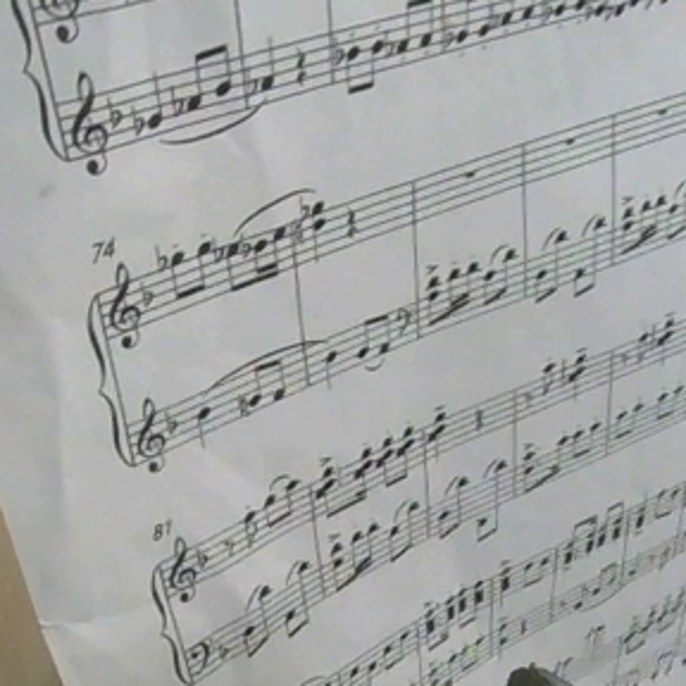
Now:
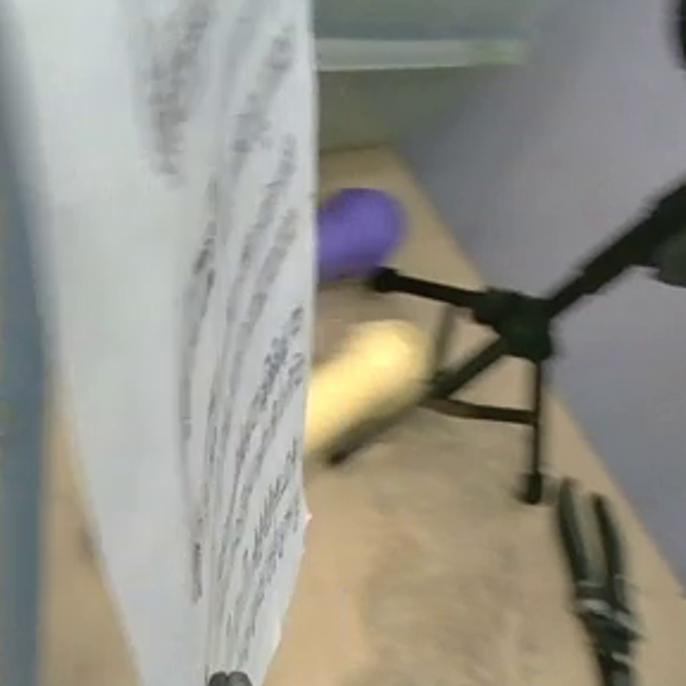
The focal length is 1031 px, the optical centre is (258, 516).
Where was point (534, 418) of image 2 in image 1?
hidden
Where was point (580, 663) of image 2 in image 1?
hidden
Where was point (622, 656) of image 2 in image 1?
hidden
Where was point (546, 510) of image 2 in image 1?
hidden
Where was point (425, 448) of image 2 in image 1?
hidden
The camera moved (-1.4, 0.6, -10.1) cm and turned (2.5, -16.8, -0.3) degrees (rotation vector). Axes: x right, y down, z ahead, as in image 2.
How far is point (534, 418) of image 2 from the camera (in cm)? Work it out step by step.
Match in image 1: hidden, so can't triangulate
Depth ≈ 56.9 cm
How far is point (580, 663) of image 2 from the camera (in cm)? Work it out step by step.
Match in image 1: hidden, so can't triangulate
Depth ≈ 56.9 cm
